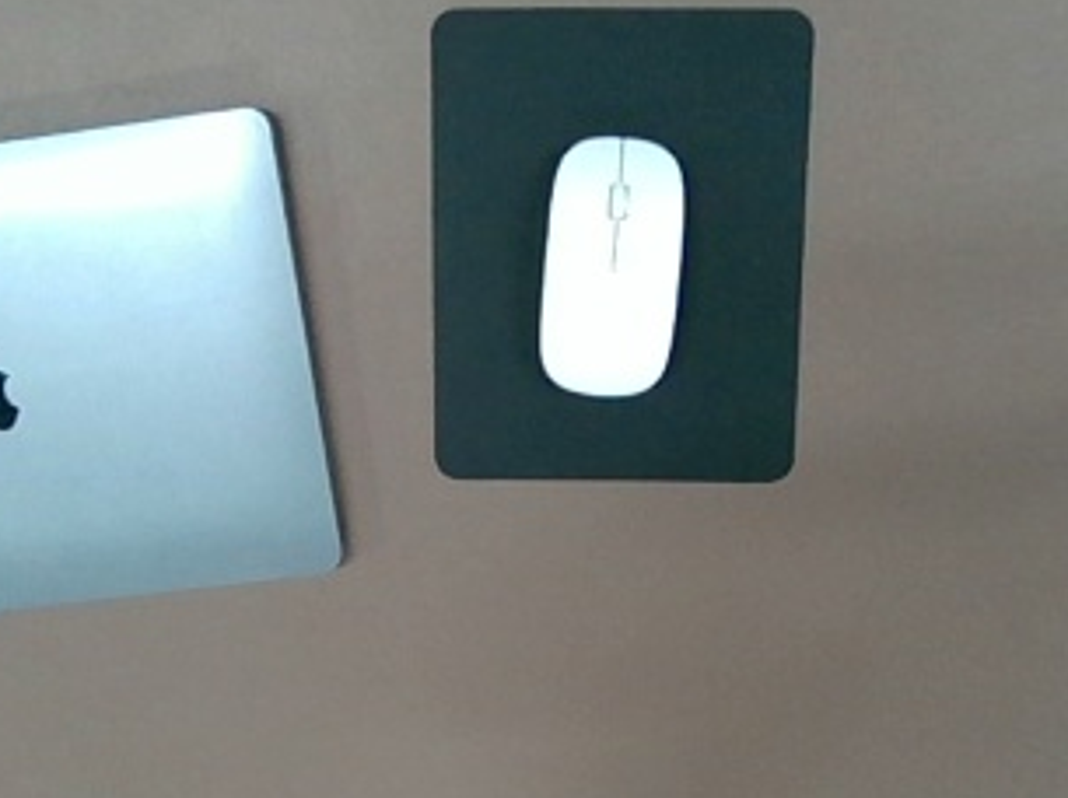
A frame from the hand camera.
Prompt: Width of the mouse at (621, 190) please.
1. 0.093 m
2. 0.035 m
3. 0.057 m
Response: 3

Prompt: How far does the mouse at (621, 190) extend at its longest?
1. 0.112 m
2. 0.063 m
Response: 1

